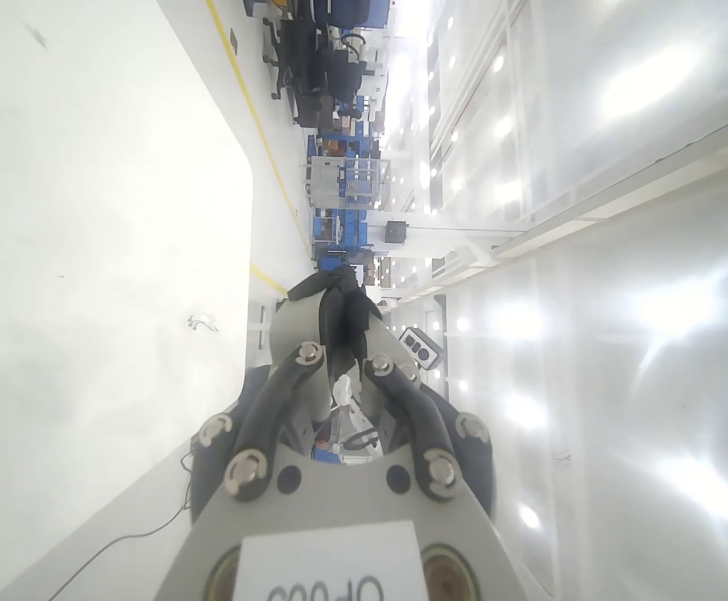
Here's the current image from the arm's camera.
What distance is point <398, 184> from the camera at?
Around 689 centimeters.
Does the camera see point <615, 219> at a greater distance than point <648, 465>? Return a boolean.
True
What's the depth to point <161, 529>?
130 centimeters from the camera.
From this vantage point, how far off is point <579, 79>?
I'd estimate 344 centimeters.
What's the length of the vector from point <161, 529> to point <603, 515>?
It comes to 471 centimeters.
